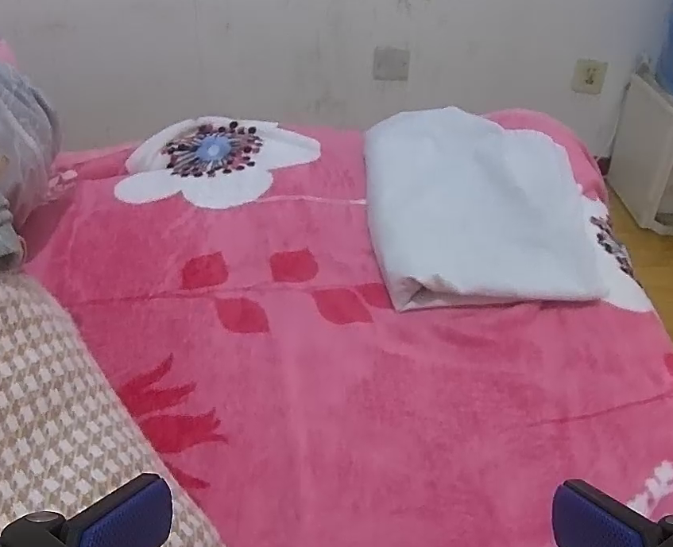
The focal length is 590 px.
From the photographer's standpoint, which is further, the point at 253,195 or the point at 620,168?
the point at 620,168

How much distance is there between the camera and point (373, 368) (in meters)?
0.519

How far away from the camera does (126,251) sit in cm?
62.8

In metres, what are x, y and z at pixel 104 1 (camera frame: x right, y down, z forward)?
(-0.549, -0.656, 1.230)

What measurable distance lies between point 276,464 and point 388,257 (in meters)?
0.238

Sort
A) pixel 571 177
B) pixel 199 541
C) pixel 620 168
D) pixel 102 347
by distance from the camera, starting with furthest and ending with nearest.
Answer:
pixel 620 168 → pixel 571 177 → pixel 102 347 → pixel 199 541

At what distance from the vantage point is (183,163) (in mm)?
751

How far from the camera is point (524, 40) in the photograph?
1.344 meters

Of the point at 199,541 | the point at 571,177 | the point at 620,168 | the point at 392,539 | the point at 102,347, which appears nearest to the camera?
the point at 199,541

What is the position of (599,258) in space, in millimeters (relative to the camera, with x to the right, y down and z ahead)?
(290, -21, 612)

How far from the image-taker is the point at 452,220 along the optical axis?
61.2cm

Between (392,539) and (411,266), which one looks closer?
(392,539)

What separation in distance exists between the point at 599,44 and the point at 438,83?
439mm

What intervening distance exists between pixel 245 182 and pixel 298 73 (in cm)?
78.9

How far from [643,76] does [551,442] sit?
1.268 m

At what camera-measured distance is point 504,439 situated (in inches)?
18.18

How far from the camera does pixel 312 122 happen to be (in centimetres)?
150.5

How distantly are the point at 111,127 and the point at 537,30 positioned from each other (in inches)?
43.66

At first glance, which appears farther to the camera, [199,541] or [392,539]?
[392,539]

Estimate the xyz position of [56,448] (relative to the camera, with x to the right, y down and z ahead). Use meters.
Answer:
(-0.165, 0.098, 0.309)

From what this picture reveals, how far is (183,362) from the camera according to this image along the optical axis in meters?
0.525

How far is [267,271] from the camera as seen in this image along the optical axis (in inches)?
23.90

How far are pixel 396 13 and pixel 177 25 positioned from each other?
51.6cm
